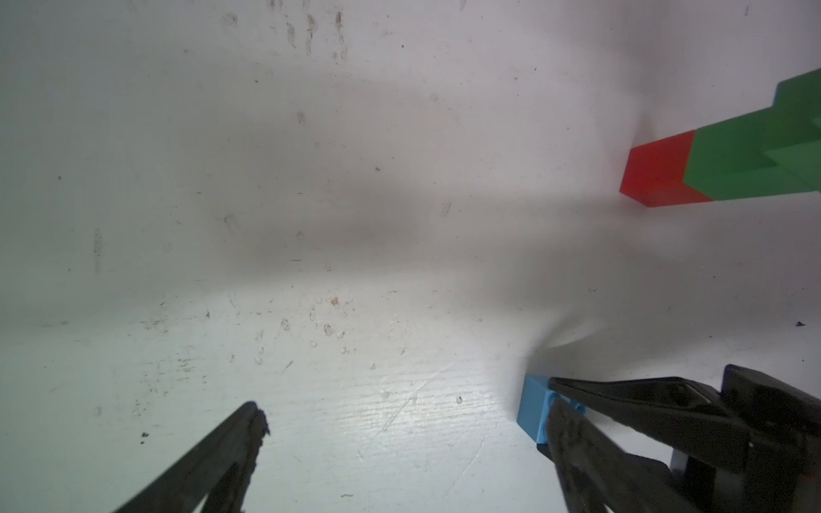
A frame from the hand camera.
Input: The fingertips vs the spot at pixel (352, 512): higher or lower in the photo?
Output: higher
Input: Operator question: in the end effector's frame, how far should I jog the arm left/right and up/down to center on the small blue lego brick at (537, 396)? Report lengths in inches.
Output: right 3.3 inches / down 2.8 inches
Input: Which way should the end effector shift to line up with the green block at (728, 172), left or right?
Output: right
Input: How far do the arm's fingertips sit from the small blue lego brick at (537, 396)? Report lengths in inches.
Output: 4.9 inches
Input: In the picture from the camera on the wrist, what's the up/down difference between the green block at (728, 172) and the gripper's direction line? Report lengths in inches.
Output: up 2.2 inches
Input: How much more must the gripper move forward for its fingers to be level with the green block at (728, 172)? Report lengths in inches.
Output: 3.6 inches
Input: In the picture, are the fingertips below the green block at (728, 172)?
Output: yes
